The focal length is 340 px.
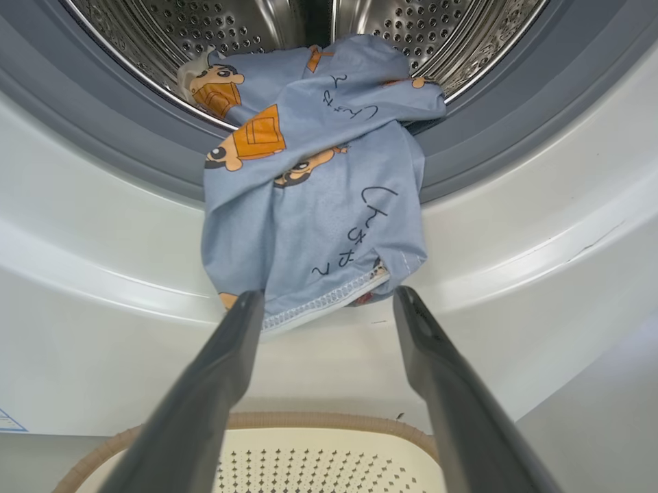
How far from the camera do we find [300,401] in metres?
0.247

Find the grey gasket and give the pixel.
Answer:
[72,116]

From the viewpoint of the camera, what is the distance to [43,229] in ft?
0.561

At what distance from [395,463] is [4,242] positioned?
28.4 centimetres

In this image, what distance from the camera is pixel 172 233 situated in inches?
7.62

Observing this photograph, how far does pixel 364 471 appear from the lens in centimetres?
26.5

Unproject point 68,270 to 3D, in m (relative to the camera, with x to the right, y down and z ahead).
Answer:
(-0.140, 0.013, 0.181)

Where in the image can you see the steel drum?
[173,27]

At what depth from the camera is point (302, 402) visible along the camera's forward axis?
248 millimetres

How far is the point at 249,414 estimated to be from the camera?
23.5cm

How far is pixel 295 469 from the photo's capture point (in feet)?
0.877

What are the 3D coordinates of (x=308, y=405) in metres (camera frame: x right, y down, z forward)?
(-0.015, 0.118, 0.250)

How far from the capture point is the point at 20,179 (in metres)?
0.155
